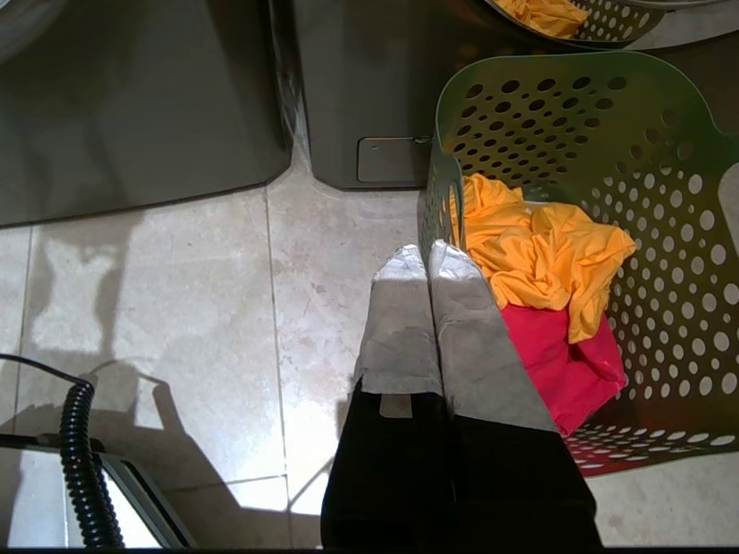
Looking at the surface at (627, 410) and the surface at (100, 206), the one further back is the surface at (100, 206).
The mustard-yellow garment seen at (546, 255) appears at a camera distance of 57.0 cm.
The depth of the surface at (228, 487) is 63.2 cm.
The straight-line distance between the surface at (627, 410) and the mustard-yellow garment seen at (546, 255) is 22.2 cm.
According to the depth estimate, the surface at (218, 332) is 69.7 cm from the camera.
